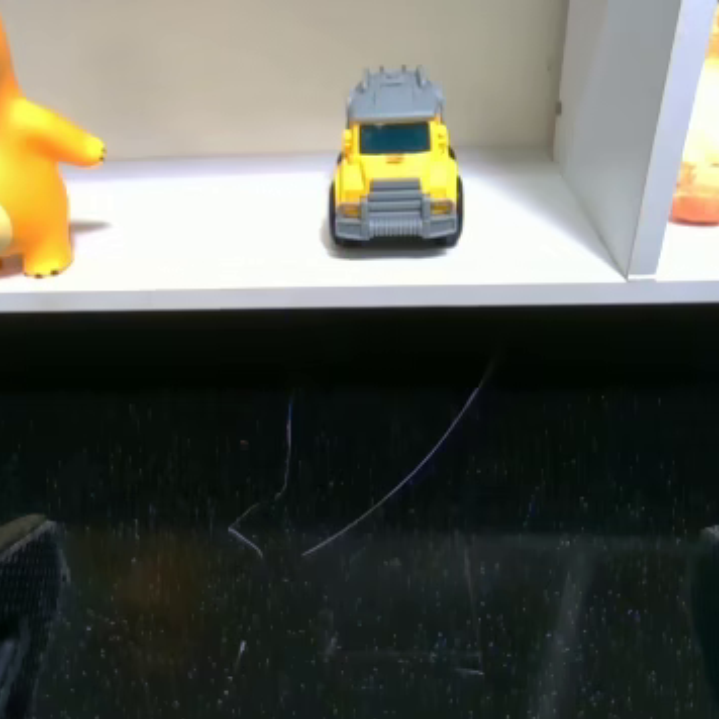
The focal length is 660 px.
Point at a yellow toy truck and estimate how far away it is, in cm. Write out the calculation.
Position in the image: (396, 188)
Opposite edges: (396, 238), (399, 70)
Apparent size = √((399 - 396)² + (238 - 70)²) = 168 px
True size ≈ 8.4 cm
Distance = focal length × true size / apparent size = 660 × 8.4 / 168 = 33.0 cm
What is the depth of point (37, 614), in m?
0.093
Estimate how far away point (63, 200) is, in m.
0.333
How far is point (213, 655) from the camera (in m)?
0.250
